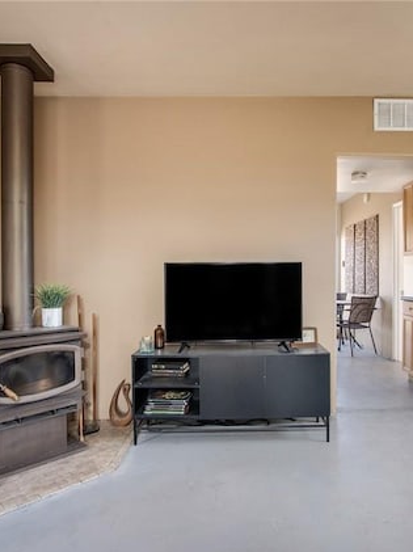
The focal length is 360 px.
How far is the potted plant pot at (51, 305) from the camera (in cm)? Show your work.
Endpoints: (53, 283), (53, 327)
Actual span ≈ 31.8 cm
Span in pixels = 327 − 283 = 44 px
Depth = focal length × actual span / span in pixels = 360 × 31.8 / 44 = 260.2 cm
